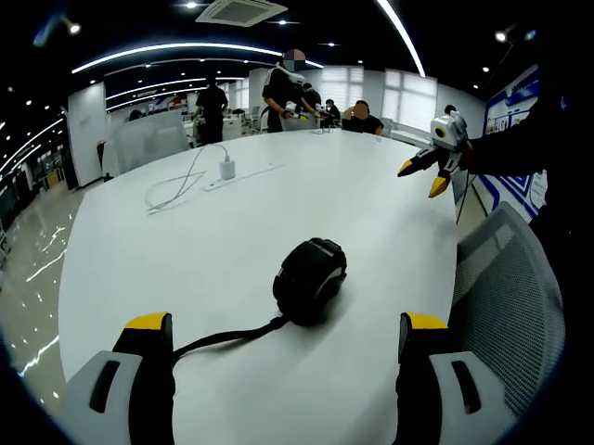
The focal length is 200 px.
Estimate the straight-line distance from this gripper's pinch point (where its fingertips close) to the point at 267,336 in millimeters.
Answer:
103

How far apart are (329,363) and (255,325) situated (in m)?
0.092

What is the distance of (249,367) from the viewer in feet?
0.516

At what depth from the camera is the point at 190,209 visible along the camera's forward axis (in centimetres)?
40.9

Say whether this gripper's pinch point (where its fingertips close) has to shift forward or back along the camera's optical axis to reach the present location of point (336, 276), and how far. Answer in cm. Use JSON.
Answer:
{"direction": "forward", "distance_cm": 8.5}

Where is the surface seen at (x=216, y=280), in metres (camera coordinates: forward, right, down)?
(0.253, -0.106, 0.077)

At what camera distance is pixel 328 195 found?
1.595 ft

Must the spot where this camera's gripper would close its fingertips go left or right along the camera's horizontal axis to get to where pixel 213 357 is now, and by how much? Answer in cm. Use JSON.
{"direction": "left", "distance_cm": 8.8}

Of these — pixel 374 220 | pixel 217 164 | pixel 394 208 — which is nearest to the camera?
pixel 374 220

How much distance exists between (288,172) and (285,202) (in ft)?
0.656

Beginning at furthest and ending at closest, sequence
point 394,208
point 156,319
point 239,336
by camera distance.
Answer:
1. point 394,208
2. point 239,336
3. point 156,319

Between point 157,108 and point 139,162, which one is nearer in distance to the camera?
point 139,162

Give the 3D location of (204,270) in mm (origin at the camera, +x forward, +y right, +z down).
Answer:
(267, -131, 67)

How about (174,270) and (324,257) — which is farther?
(174,270)

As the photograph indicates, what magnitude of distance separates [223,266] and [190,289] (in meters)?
0.062

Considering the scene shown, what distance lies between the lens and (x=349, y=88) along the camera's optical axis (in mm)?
4605

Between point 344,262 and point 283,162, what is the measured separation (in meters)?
0.568

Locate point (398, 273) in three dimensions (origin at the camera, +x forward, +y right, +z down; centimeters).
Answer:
(27.2, 16.8, 7.7)

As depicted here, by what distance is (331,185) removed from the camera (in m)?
0.534

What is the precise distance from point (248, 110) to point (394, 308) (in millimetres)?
6802

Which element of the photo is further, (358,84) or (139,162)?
(358,84)

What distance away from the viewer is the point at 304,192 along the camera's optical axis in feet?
1.618

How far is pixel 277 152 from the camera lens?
0.823m

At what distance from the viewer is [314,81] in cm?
517.0

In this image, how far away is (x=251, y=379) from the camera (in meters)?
0.146

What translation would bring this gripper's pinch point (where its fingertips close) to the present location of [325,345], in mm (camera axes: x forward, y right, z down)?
(67, 32, 71)

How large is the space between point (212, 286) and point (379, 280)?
239 millimetres
